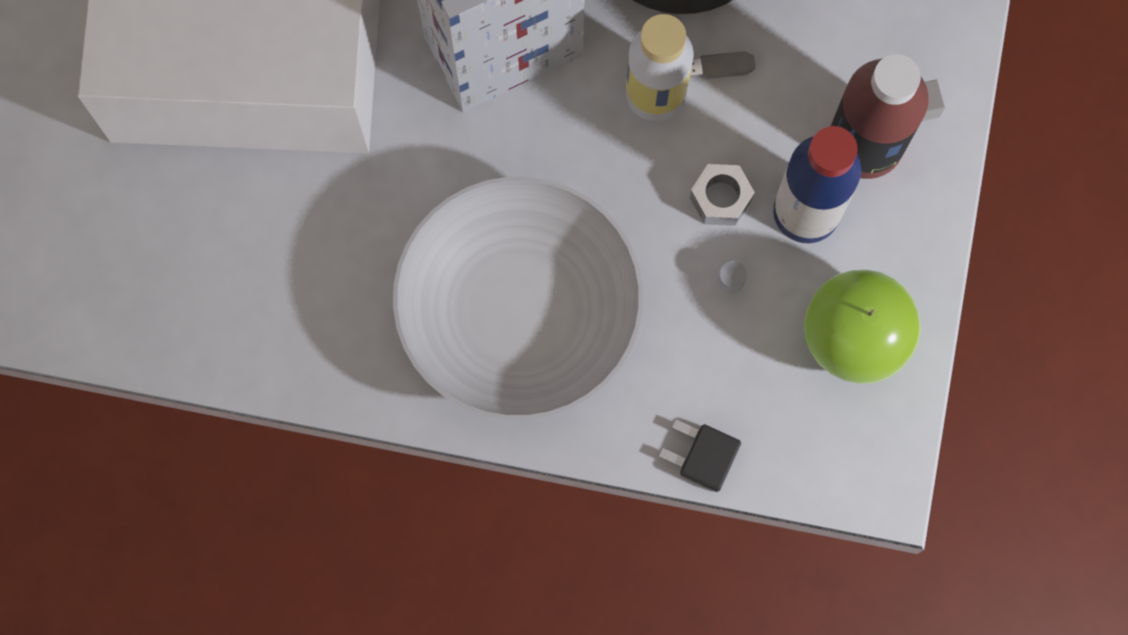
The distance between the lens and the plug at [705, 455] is 1.35 metres.
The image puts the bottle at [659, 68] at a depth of 1.33 metres.
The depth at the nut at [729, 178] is 1.39 metres.
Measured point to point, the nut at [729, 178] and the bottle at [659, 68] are 0.11 metres apart.
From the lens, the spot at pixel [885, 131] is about 1.31 metres away.
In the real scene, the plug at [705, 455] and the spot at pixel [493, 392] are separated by 0.15 metres, point to point.
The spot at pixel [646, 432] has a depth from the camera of 1.37 metres.
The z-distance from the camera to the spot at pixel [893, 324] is 1.31 metres.
